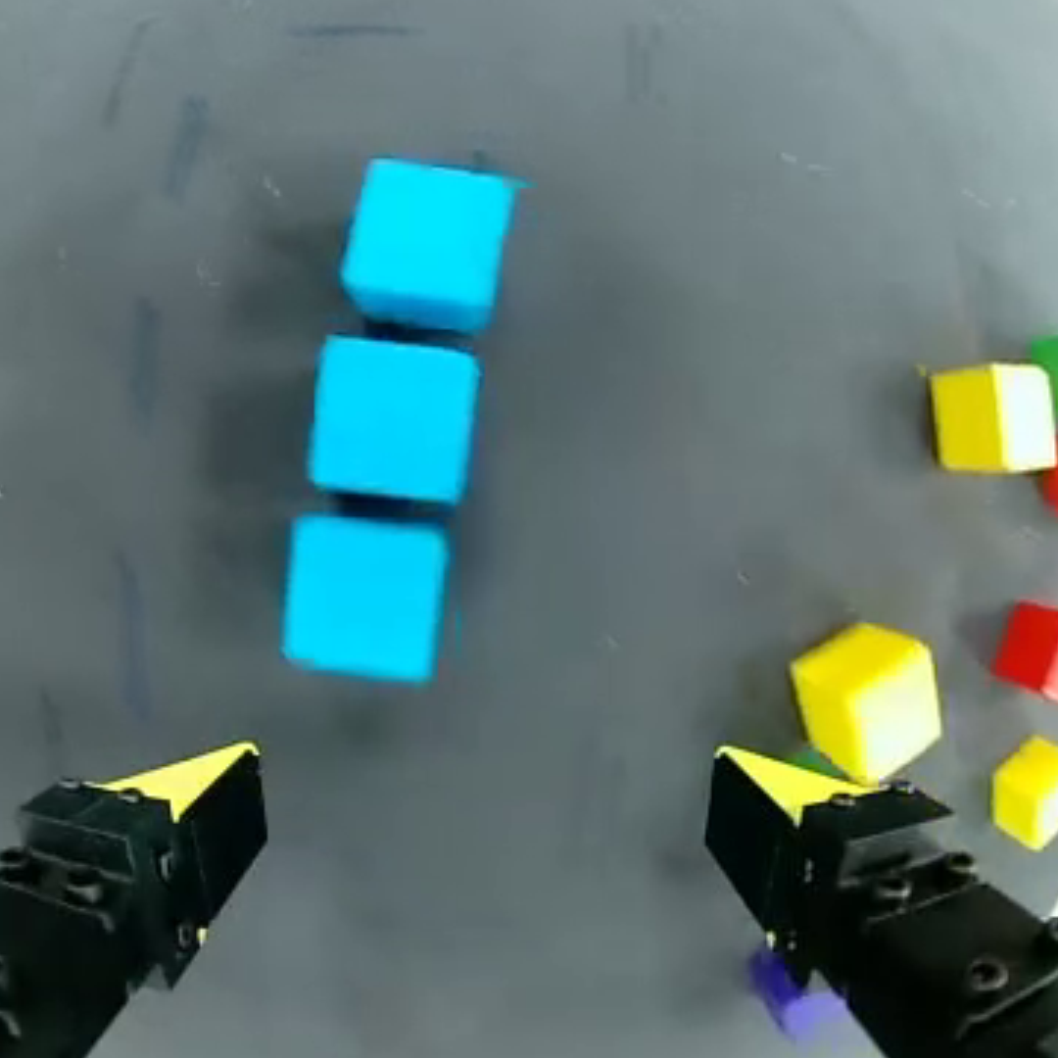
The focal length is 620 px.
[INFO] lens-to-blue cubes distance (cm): 11.9
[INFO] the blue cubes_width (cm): 3.1
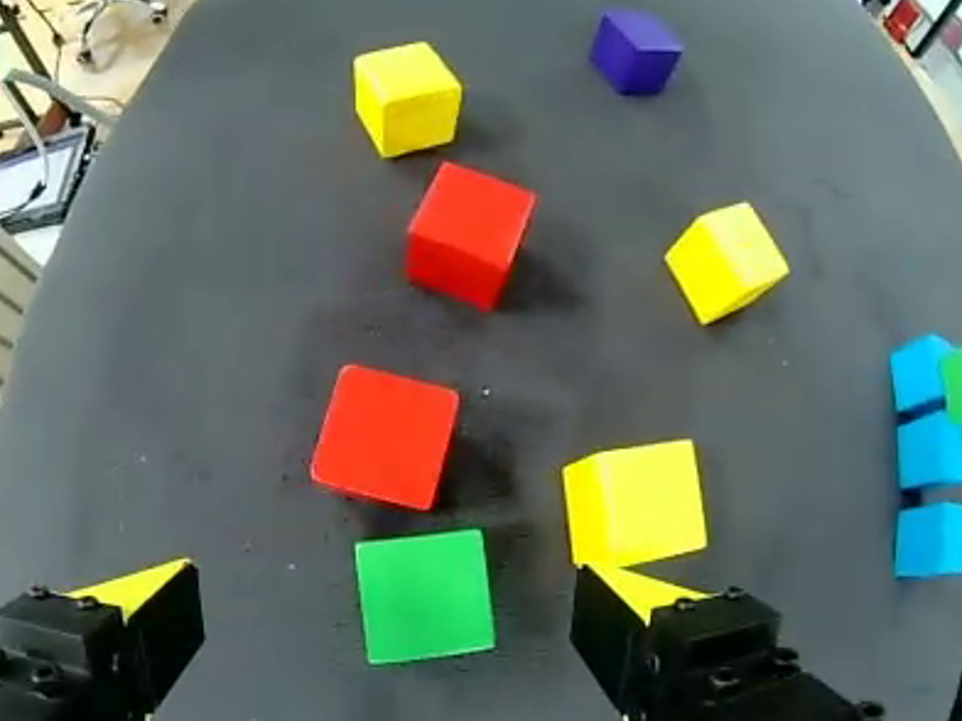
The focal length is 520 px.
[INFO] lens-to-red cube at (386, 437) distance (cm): 12.1
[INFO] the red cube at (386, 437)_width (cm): 3.0
